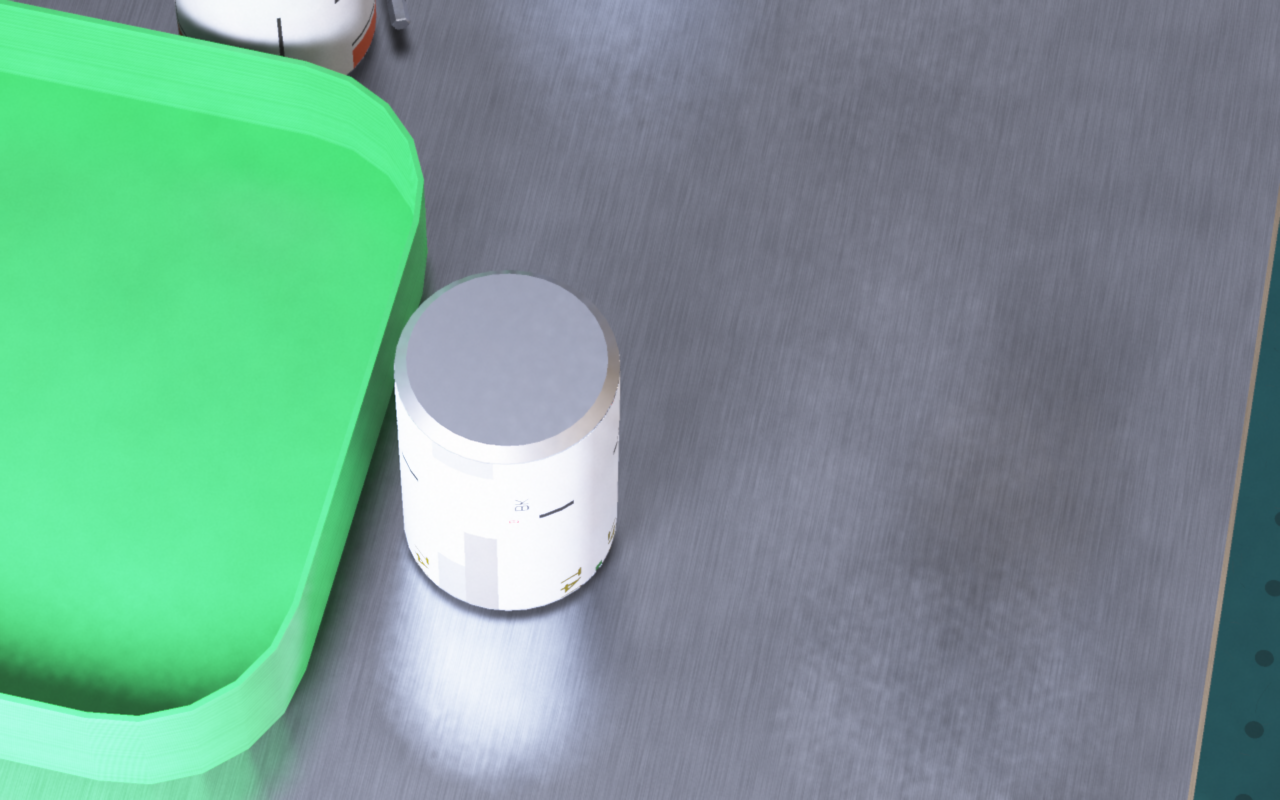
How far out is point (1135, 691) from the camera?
4.694ft

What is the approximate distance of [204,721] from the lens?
4.527 ft

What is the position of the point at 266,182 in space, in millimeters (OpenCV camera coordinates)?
(-136, -79, 1527)

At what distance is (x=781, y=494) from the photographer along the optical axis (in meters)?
1.468

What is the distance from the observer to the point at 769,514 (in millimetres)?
1464

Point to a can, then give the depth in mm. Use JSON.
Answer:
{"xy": [508, 438], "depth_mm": 1351}

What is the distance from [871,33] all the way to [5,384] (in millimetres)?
350

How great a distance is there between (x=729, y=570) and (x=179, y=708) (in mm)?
204

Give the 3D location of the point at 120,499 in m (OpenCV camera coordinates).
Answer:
(-0.181, 0.035, 1.459)

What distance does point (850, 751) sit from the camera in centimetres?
141.8

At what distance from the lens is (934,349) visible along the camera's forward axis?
149.9 centimetres

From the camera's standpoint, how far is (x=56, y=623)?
1434 mm

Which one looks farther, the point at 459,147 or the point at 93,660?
the point at 459,147

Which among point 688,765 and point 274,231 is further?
point 274,231

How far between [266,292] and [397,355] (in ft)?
0.481

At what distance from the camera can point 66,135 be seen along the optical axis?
153.6 cm
